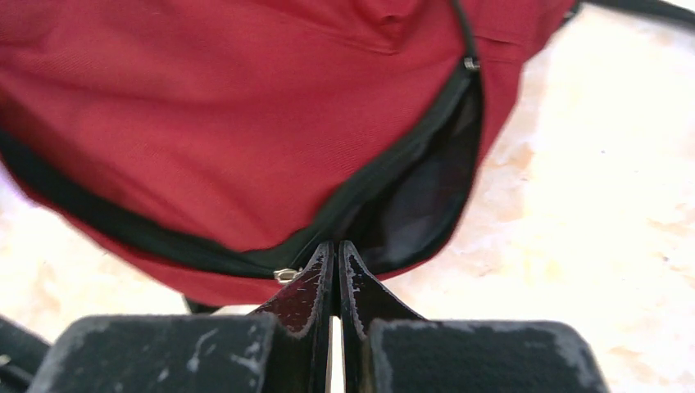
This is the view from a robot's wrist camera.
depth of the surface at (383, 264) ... 19.7 cm
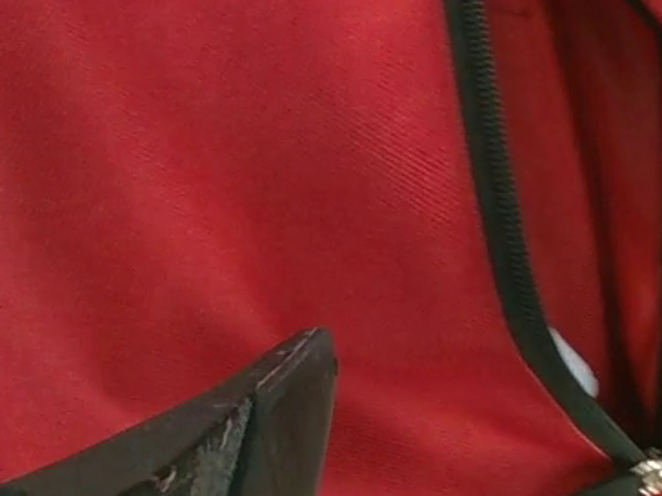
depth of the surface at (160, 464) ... 8.9 cm
